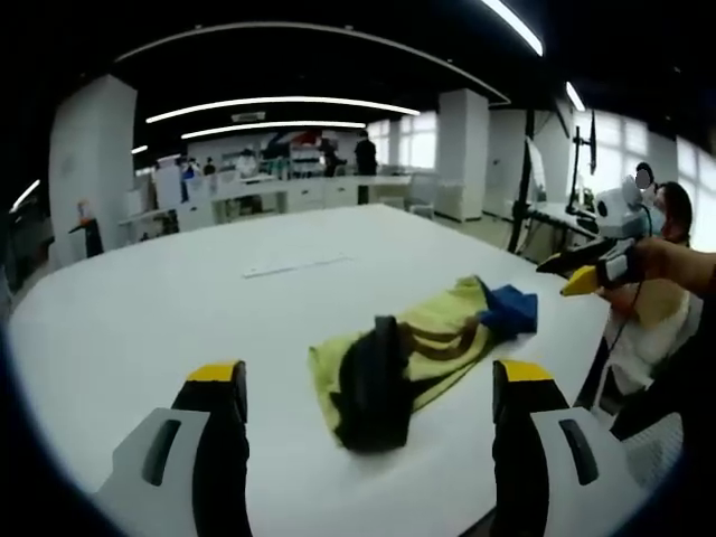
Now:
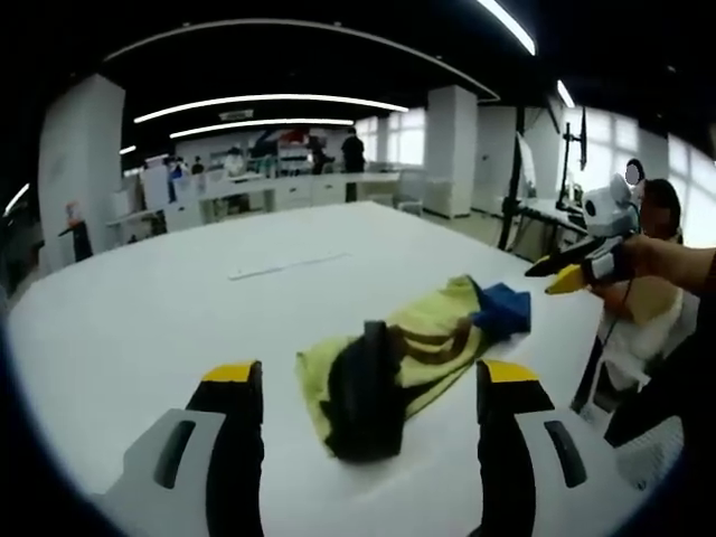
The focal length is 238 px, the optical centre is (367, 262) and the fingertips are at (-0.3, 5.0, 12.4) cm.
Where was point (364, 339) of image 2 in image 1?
[375, 333]
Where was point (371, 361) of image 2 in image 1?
[382, 356]
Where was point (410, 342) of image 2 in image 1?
[418, 339]
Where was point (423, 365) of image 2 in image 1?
[430, 360]
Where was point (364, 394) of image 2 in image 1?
[373, 385]
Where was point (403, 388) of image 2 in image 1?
[410, 382]
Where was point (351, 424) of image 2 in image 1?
[361, 416]
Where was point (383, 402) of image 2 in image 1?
[391, 395]
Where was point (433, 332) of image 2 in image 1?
[441, 330]
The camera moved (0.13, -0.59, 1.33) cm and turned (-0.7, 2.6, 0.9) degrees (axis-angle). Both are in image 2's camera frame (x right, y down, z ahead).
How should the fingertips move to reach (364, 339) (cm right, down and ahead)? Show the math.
Same point in image 1: (375, 333)
Lens distortion: too large to triangulate
Depth ≈ 20.7 cm
Right of the camera ≈ -0.3 cm
Down from the camera ≈ 7.0 cm
Offset = (right, down, depth) - fingertips = (-0.3, 7.0, 20.7) - (-0.3, 5.0, 12.4) = (0.0, 2.0, 8.3) cm
Would the fingertips close on that exact spot? no
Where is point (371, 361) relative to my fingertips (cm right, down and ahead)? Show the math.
Same point in image 1: (382, 356)
Lens distortion: too large to triangulate
Depth ≈ 19.4 cm
Right of the camera ≈ 0.3 cm
Down from the camera ≈ 8.7 cm
Offset = (right, down, depth) - fingertips = (0.3, 8.7, 19.4) - (-0.3, 5.0, 12.4) = (0.6, 3.7, 7.0) cm
Would the fingertips close on that exact spot? no
